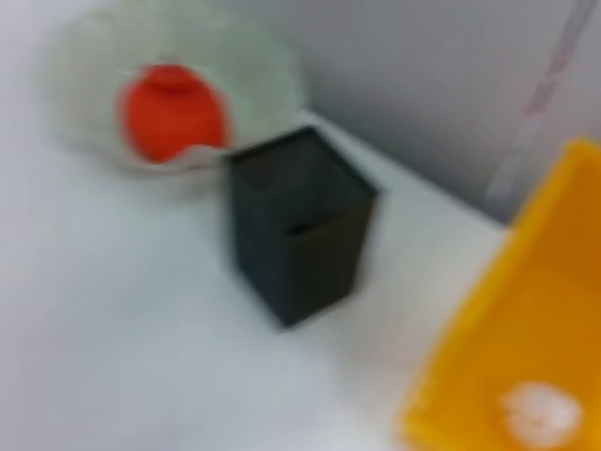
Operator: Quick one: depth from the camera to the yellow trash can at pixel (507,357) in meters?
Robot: The yellow trash can at pixel (507,357) lies at roughly 0.398 metres from the camera.
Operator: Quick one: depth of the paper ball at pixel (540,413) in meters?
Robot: The paper ball at pixel (540,413) lies at roughly 0.352 metres from the camera.
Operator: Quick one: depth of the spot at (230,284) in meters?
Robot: The spot at (230,284) lies at roughly 0.419 metres from the camera.
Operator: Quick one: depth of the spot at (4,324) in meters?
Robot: The spot at (4,324) lies at roughly 0.385 metres from the camera.
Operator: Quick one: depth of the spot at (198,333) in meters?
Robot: The spot at (198,333) lies at roughly 0.392 metres from the camera.
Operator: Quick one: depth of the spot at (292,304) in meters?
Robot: The spot at (292,304) lies at roughly 0.374 metres from the camera.
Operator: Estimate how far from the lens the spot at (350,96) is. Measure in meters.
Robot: The spot at (350,96) lies at roughly 0.535 metres from the camera.
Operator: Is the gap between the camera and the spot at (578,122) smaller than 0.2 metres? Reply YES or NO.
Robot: NO
